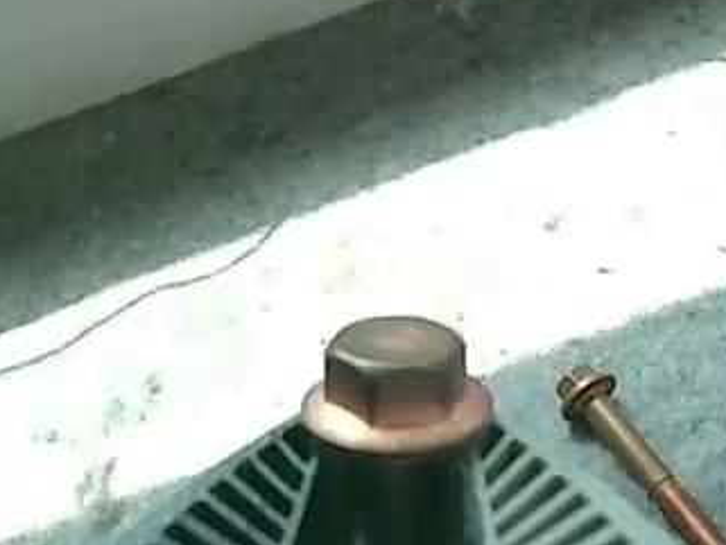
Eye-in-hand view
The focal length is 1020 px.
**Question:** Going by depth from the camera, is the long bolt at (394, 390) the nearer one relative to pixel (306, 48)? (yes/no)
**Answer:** Yes

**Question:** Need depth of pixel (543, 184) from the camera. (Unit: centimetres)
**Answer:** Around 39.9 centimetres

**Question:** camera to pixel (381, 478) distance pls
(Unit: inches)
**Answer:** Around 4.1 inches

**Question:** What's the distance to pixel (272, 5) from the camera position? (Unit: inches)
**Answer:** Around 19.4 inches

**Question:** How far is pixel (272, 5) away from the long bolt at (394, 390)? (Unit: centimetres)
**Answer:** Around 41.9 centimetres

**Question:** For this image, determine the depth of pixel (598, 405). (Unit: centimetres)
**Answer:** Around 31.8 centimetres

